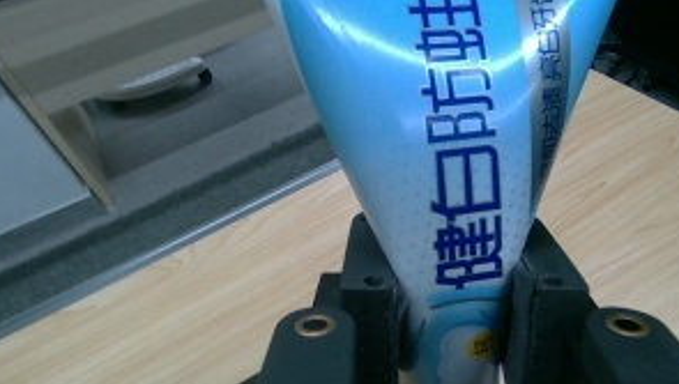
I need to know if pixel [70, 42] is closer than 0.8 m to the camera. (yes/no) -> no
Let me know the depth of the tube @ [445, 116]. -> 0.07 m
How big is the depth gap between pixel [173, 127] and pixel [63, 300]? -> 0.49 m
